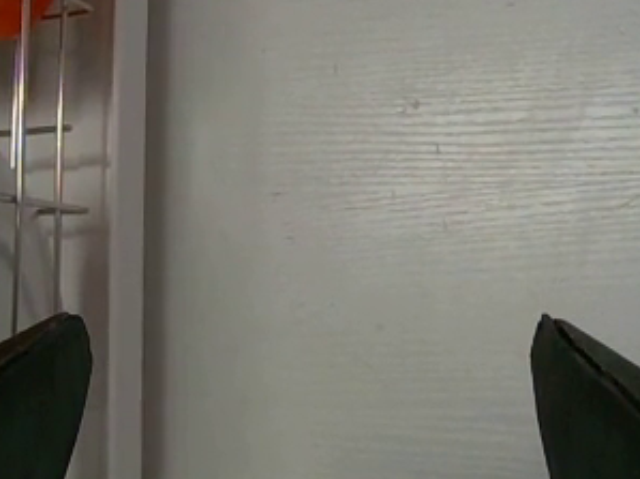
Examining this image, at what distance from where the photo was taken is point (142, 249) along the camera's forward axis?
386 mm

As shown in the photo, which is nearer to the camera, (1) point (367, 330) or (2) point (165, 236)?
(1) point (367, 330)

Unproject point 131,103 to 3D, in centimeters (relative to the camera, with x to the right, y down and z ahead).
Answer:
(-8.4, -6.1, 37.9)

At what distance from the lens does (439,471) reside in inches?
13.77

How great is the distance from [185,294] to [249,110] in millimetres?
92

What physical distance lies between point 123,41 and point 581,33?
0.643ft

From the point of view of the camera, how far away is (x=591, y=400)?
11.5 centimetres

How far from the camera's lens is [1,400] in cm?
11.2

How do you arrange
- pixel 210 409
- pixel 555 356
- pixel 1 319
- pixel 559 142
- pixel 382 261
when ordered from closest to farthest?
1. pixel 555 356
2. pixel 1 319
3. pixel 559 142
4. pixel 382 261
5. pixel 210 409

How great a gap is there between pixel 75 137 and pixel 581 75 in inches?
9.34

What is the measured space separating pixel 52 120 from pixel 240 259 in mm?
119

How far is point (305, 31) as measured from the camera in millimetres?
385

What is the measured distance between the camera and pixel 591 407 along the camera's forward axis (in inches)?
4.54

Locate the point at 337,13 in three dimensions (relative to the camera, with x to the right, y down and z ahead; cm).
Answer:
(0.8, -10.2, 37.9)

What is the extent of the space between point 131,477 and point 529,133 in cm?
23.0

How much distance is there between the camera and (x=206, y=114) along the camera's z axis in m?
0.401

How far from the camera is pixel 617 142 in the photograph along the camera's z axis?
33.1 centimetres

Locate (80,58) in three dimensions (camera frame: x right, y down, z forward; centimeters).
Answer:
(-11.7, -8.9, 41.4)

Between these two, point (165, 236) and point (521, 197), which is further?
point (165, 236)

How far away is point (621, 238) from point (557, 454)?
0.213m

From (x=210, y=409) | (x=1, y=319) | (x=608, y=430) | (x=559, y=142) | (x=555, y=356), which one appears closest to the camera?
(x=608, y=430)

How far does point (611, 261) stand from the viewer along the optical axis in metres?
0.329
